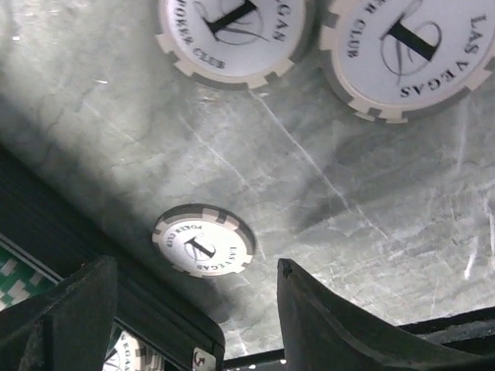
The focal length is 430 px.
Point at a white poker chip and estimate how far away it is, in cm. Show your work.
Position in the image: (234, 21)
Endpoints: (158, 32), (310, 32)
Span in pixels = 310 − 158 = 152 px
Physical span ≈ 3.8 cm
Distance from the camera = focal length × physical span / span in pixels = 430 × 3.8 / 152 = 10.8 cm
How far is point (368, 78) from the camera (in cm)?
10.1
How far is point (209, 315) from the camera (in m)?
0.21
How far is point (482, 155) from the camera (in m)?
0.12
